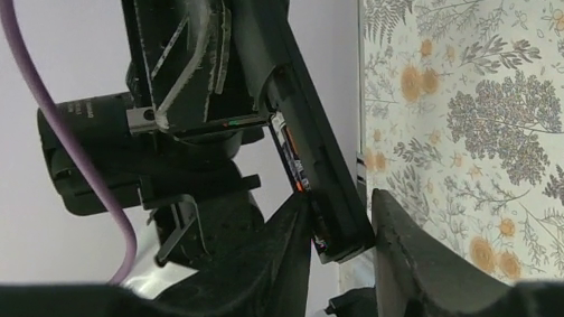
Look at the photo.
Would a line sliding down from the top of the photo reach the battery @ column 294, row 159 before the remote @ column 251, row 34?
No

If a scanner read this picture from top to bottom, which of the battery @ column 294, row 159 or the remote @ column 251, row 34 would get scanned first?
The remote

